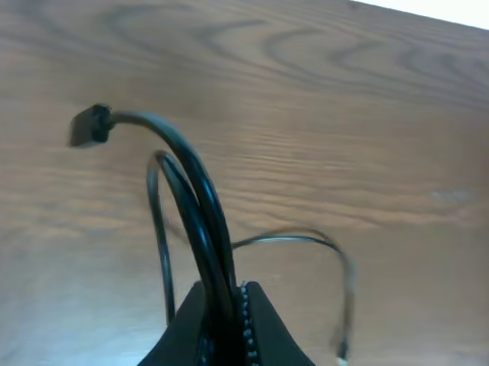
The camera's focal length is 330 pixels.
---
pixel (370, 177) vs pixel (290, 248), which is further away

pixel (370, 177)

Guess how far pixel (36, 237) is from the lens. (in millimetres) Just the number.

316

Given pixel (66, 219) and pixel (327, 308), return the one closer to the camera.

pixel (66, 219)

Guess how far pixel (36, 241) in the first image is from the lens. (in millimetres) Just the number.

315

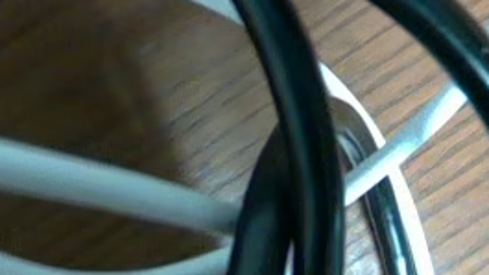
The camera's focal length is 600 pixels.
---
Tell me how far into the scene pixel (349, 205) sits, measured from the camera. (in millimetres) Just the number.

106

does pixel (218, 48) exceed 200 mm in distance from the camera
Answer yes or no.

No.

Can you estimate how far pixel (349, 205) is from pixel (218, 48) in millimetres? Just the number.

36

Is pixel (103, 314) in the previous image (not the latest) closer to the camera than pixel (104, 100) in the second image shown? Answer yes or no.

No.

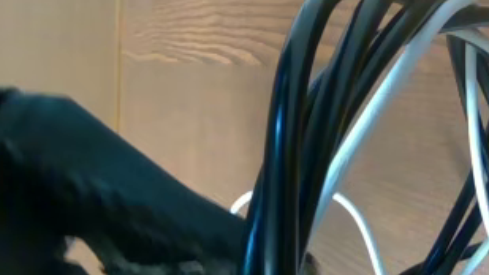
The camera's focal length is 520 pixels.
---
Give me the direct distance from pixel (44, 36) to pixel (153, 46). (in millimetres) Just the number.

238

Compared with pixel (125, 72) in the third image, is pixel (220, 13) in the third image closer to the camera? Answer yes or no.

Yes.

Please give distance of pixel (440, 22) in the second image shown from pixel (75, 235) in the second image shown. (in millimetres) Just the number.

61

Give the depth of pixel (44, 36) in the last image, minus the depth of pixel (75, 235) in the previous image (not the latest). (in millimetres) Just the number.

787

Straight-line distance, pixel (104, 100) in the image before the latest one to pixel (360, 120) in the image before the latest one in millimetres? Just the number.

43

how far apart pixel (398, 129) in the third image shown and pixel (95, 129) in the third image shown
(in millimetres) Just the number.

251

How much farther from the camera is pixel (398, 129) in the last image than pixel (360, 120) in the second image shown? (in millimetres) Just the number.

233

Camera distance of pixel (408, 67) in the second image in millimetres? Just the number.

105

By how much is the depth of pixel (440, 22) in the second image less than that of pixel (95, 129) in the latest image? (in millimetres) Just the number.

53

